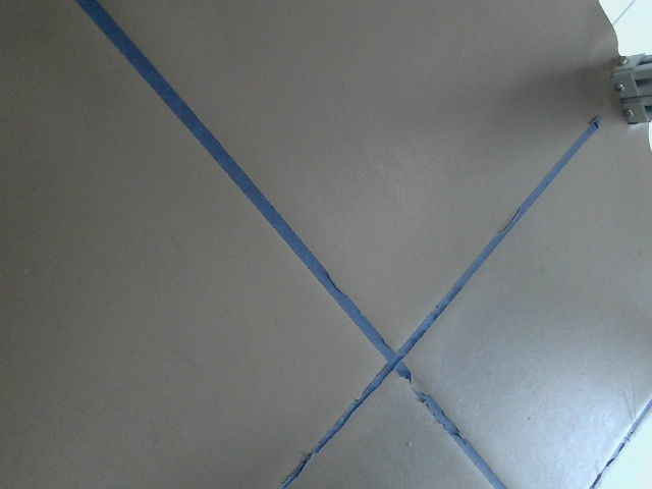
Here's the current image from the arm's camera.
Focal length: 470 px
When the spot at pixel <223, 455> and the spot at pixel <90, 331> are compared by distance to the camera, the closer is the spot at pixel <90, 331>.
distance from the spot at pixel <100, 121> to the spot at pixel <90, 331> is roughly 132 millimeters
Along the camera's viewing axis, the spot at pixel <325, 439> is 402 millimeters out.
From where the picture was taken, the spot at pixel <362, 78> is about 369 millimeters away.
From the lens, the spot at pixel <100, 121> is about 290 millimeters away.
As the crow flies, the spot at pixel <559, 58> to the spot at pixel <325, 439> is 423 millimeters.
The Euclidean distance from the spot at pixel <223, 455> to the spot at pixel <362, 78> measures 309 millimeters.
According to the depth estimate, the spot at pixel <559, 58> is 466 millimeters from the camera.
